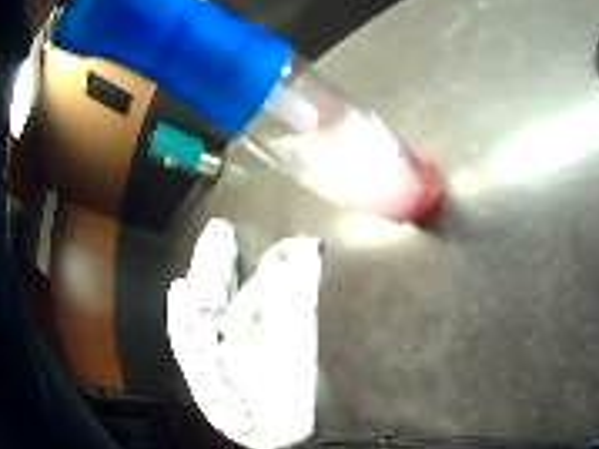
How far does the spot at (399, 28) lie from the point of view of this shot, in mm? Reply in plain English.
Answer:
As far as I can tell, the spot at (399, 28) is 283 millimetres from the camera.
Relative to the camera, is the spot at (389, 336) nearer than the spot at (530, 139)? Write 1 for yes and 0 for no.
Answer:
0
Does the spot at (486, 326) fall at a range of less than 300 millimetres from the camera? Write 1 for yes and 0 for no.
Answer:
1
